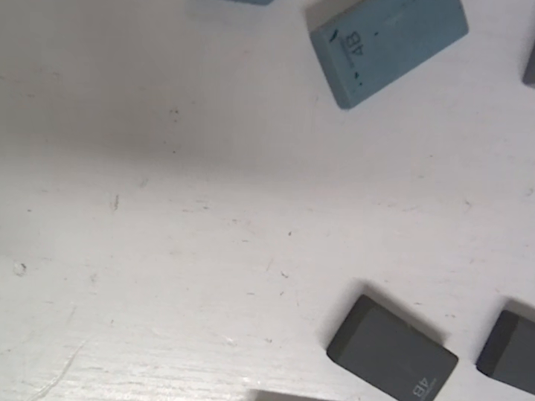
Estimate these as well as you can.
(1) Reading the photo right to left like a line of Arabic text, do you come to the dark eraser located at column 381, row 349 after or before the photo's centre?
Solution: Before.
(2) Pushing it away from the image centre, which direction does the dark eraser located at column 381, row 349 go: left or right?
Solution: Right.
